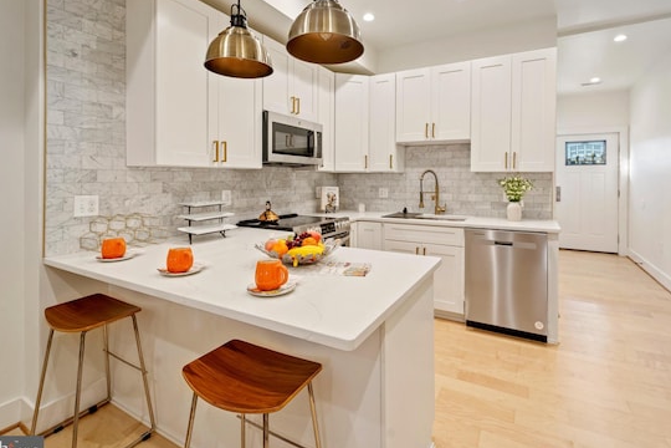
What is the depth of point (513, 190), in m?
3.215
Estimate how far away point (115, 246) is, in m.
1.699
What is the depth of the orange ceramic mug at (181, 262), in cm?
142.7
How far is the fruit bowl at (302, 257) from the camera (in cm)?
154.1
